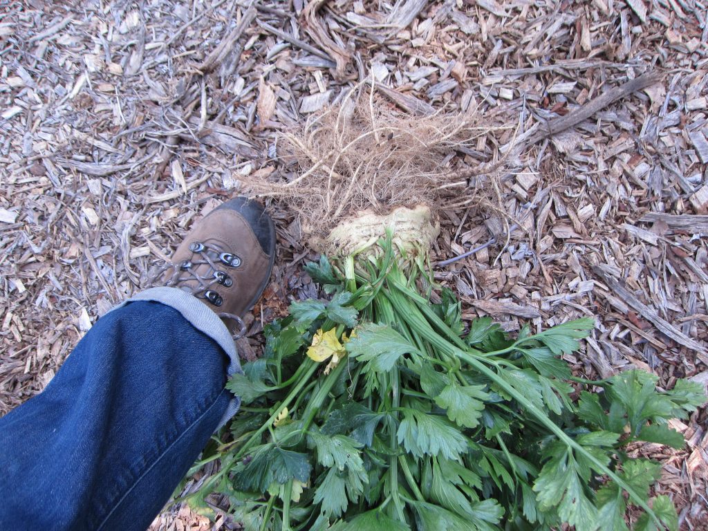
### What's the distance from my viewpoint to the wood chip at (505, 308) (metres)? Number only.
0.663

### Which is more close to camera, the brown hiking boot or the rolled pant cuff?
rolled pant cuff

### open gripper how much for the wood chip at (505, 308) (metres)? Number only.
0.018

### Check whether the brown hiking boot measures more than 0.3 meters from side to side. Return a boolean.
false

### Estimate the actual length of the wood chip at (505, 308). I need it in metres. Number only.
0.097

